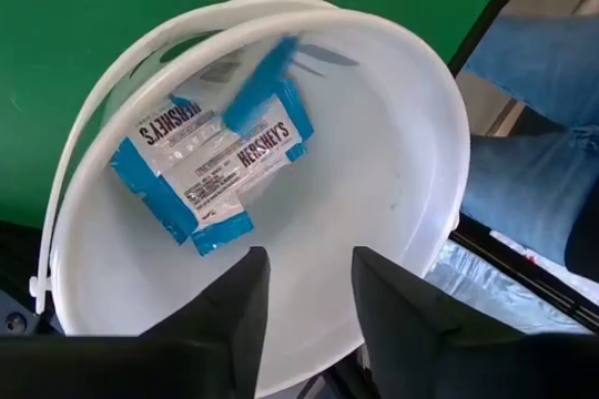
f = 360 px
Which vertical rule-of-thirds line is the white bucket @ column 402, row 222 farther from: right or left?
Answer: left
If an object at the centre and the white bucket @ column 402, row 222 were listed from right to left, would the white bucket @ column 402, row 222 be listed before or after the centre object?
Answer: before
